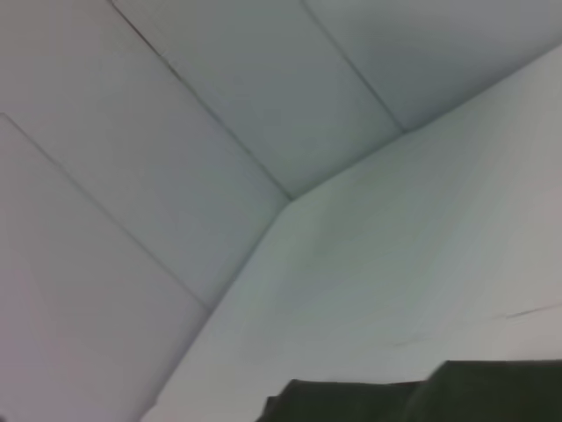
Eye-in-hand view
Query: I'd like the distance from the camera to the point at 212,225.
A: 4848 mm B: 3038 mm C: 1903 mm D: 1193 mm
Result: D
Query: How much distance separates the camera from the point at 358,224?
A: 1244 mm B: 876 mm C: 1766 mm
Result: B
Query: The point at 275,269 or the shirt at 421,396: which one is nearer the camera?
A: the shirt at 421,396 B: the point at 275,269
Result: A
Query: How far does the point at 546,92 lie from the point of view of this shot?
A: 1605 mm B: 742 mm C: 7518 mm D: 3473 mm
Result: B
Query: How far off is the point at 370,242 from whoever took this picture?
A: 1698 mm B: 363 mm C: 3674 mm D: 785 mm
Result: D
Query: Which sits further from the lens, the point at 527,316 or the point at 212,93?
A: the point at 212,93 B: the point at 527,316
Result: A
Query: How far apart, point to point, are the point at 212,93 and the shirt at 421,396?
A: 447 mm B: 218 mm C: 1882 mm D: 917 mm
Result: D
